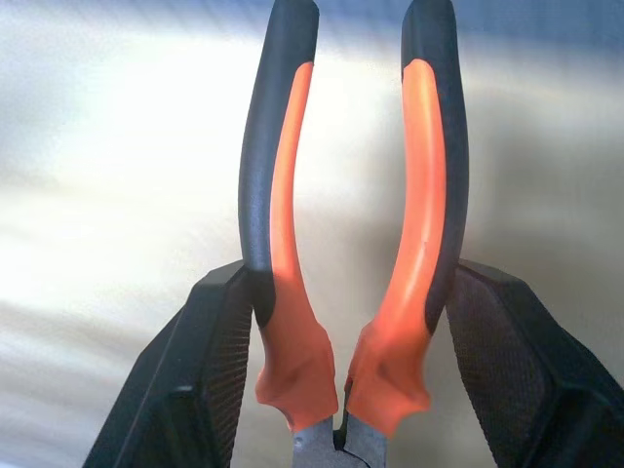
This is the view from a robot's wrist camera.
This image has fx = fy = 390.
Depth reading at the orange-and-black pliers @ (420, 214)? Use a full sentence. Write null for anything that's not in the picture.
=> The orange-and-black pliers @ (420, 214) is at a depth of 3.2 in.
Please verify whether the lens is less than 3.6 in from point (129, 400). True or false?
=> True
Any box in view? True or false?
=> False
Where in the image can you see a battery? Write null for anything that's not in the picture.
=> null
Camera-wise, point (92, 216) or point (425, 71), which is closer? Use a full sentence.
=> In the depth comparison of point (92, 216) and point (425, 71), the closer one is point (425, 71).
